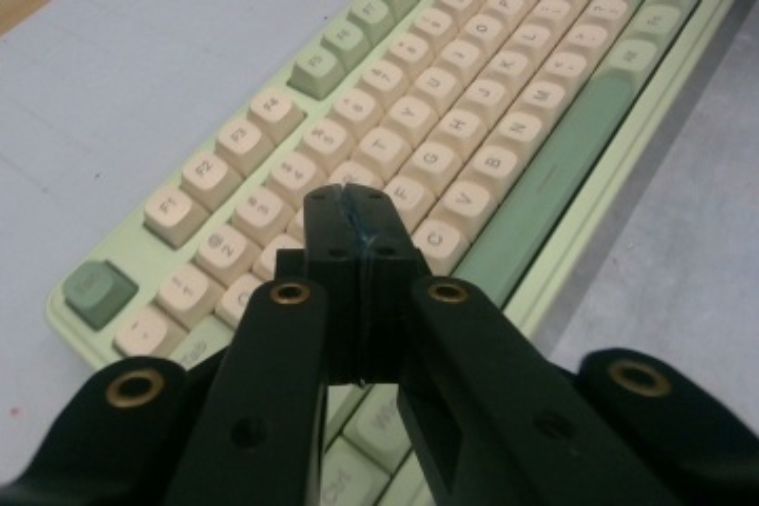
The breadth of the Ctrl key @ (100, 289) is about 19 millimetres.
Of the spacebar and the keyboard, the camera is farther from the keyboard.
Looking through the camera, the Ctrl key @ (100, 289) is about 151 millimetres away.
